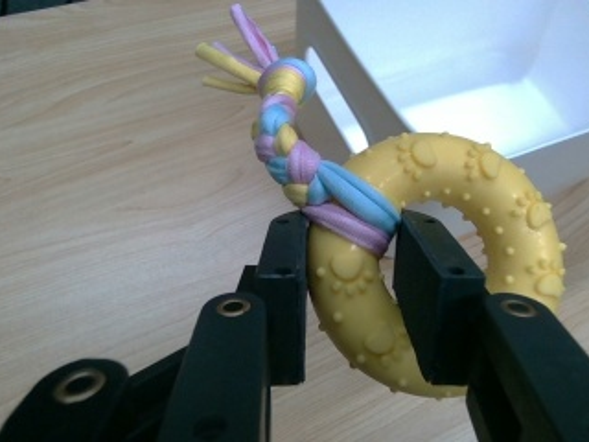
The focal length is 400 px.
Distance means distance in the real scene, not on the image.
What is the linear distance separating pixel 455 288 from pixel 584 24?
1.231ft

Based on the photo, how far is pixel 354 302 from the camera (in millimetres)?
86

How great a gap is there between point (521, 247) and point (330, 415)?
214 mm

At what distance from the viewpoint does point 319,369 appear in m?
0.272

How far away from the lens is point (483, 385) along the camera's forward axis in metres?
0.066

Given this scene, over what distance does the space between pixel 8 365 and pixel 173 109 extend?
0.740 feet

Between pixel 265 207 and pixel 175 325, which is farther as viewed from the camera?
pixel 265 207

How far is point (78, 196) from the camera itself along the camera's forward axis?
1.033 ft

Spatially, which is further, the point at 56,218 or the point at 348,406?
the point at 56,218

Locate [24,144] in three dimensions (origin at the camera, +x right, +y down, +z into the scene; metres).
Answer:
(-0.218, -0.062, 0.332)

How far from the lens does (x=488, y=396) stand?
0.064m

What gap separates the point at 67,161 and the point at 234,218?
0.472 ft

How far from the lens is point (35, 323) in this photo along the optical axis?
0.896 feet

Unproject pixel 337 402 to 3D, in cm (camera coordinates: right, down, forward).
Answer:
(2.9, 12.1, 26.4)

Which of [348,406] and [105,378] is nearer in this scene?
[105,378]

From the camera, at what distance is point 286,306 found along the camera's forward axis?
72mm

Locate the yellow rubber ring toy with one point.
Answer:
[367,319]

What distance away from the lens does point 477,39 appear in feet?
1.246
